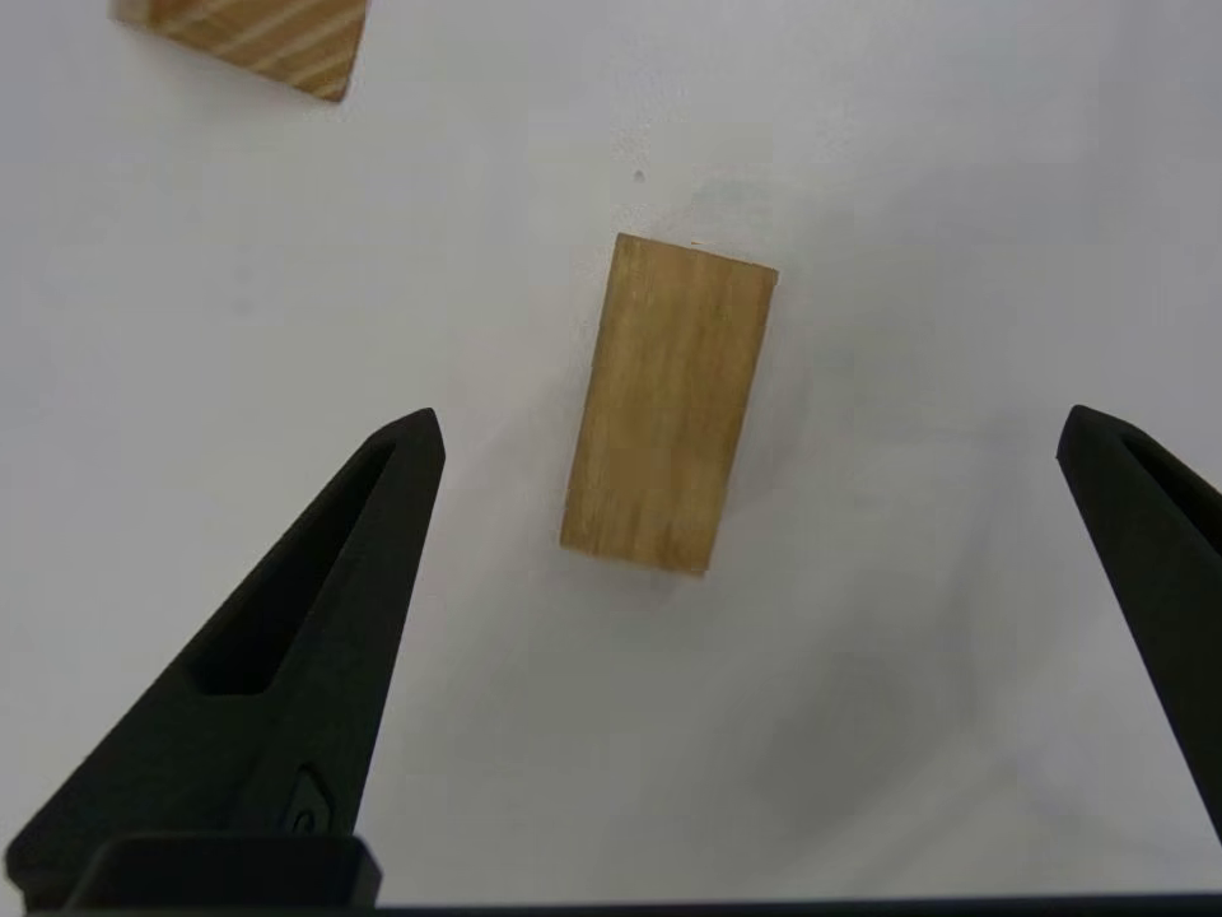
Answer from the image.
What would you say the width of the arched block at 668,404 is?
That'd be about 3.0 centimeters.
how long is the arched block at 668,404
Around 6.1 centimeters long.
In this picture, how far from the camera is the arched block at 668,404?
Somewhere near 15.4 centimeters.
